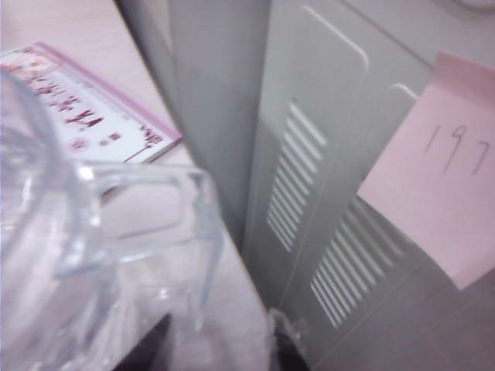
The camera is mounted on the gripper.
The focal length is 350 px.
(1) left or right for the plastic mug at column 93, row 256
Solution: left
(2) Please tell me the depth of the plastic mug at column 93, row 256 as seen from the camera. Report lengths in metres. Digits only.
Solution: 0.155
